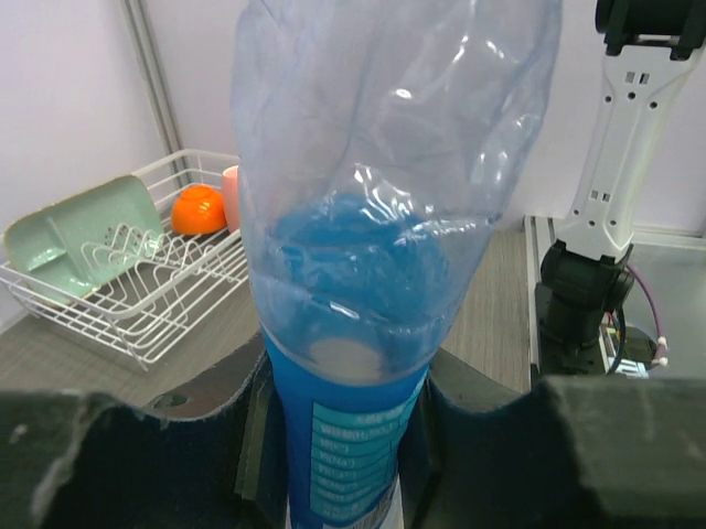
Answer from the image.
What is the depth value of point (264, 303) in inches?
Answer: 3.3 inches
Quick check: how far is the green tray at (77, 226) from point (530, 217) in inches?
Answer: 29.5 inches
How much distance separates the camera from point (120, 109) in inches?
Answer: 31.2 inches
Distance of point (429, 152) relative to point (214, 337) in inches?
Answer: 21.7 inches
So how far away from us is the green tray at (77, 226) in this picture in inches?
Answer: 24.3 inches
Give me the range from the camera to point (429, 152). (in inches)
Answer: 3.0 inches
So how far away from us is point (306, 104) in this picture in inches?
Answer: 3.1 inches
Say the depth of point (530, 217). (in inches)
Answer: 31.7 inches
